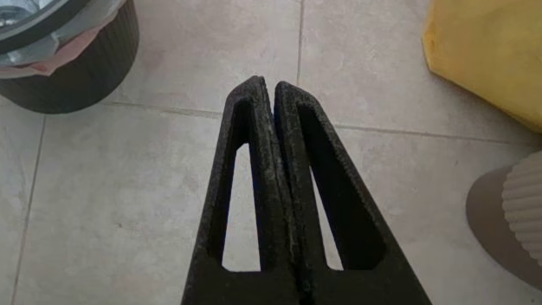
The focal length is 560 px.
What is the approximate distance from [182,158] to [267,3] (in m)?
0.229

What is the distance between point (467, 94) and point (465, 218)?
0.157m

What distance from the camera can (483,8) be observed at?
62.1cm

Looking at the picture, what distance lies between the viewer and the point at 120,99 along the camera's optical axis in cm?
69.0

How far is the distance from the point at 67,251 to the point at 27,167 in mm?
114

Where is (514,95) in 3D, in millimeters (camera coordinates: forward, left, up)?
(620, -262, 62)

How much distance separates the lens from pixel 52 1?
16.14 inches

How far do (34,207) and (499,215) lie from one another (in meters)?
0.531

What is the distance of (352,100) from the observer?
0.713m

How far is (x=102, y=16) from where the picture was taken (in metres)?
0.439

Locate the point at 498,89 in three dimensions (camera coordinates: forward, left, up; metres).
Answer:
(0.635, -0.251, 0.070)

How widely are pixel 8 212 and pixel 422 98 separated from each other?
529 millimetres

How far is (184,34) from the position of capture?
705 millimetres

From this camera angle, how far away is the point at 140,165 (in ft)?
2.225

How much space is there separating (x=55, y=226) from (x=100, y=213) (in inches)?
2.11

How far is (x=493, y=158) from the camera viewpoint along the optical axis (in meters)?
0.722

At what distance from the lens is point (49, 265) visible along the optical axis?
64.2 cm

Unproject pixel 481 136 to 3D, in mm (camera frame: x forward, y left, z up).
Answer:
(724, -264, 21)
